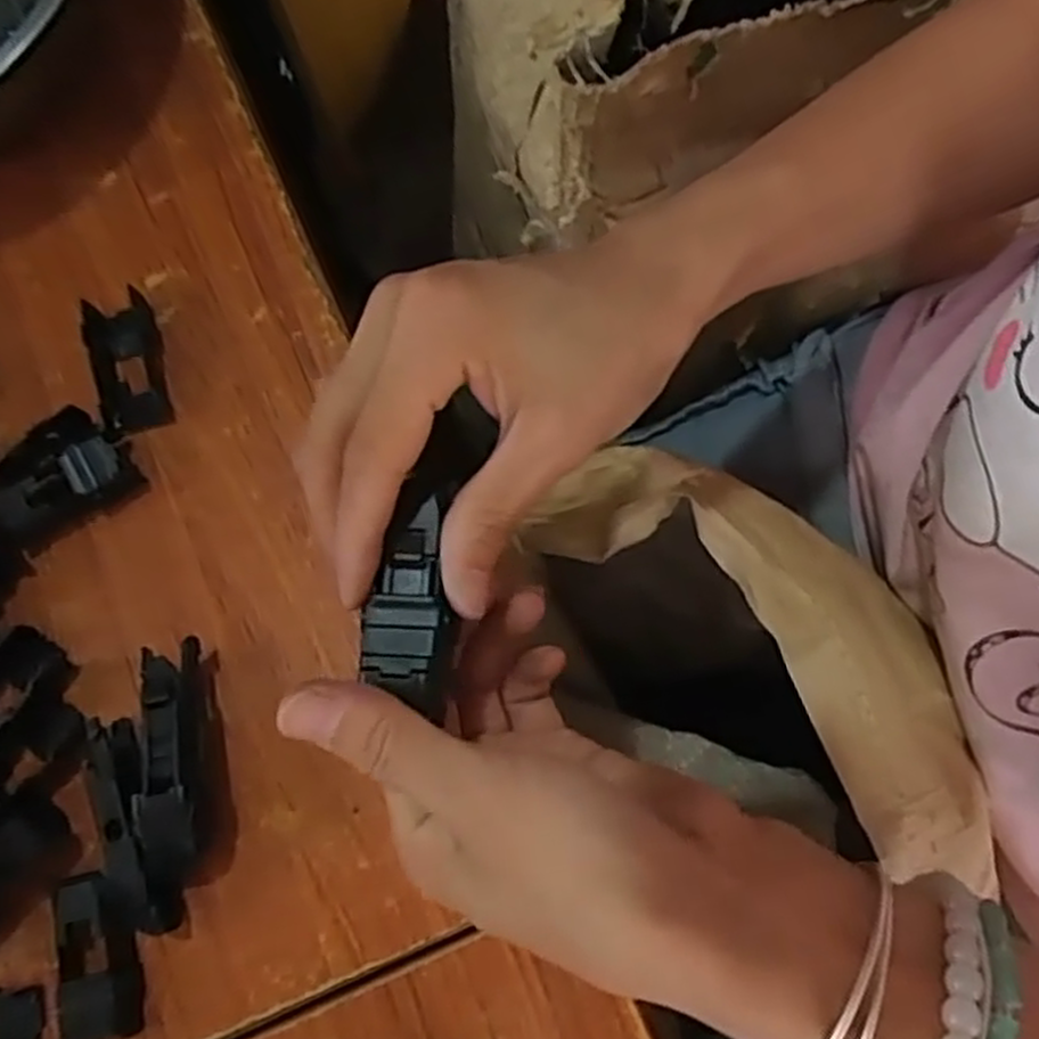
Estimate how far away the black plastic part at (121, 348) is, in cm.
34.3
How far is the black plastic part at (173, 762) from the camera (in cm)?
29.6
